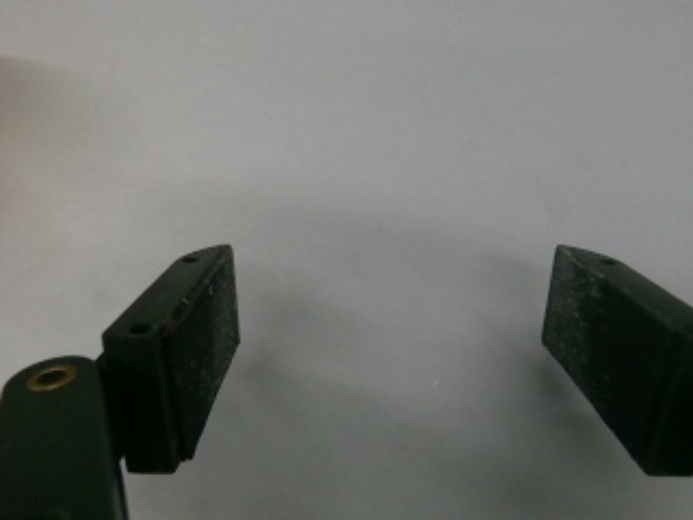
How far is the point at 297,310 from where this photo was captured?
0.117 metres

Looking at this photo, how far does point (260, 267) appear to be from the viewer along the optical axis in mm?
123

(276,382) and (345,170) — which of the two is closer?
(276,382)

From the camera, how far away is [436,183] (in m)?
0.134

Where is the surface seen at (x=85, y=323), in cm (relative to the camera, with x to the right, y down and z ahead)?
(-6.4, 1.6, 11.6)

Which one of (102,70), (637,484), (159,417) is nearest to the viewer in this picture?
(159,417)

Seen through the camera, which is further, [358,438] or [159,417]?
[358,438]

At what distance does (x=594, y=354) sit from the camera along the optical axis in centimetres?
8.0

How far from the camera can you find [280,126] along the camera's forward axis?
5.74 inches

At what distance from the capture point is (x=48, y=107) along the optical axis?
153 mm

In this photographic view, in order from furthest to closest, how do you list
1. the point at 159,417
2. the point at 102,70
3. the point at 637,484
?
the point at 102,70
the point at 637,484
the point at 159,417

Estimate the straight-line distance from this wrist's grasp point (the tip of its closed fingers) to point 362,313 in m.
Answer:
0.010

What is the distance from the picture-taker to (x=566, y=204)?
0.130 metres

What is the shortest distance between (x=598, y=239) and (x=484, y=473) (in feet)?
0.225

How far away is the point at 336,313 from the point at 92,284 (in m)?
0.064

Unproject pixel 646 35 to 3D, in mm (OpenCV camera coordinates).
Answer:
(105, -79, 163)

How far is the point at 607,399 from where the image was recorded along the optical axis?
7.6 centimetres

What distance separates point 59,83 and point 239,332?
11.3 centimetres

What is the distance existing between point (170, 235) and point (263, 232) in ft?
0.083

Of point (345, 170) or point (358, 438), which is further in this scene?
point (345, 170)

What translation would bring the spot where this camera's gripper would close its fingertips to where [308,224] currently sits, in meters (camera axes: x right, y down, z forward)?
(-0.020, -0.016, 0.016)

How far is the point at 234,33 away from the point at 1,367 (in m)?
0.127

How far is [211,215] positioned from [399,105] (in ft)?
0.224

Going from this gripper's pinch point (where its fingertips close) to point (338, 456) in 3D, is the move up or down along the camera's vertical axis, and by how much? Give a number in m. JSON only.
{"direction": "down", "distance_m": 0.035}

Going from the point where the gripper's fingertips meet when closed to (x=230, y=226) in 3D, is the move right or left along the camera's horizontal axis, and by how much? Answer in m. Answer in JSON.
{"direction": "left", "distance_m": 0.042}

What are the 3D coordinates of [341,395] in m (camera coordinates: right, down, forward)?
(-0.001, 0.031, 0.107)

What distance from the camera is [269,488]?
3.85 inches
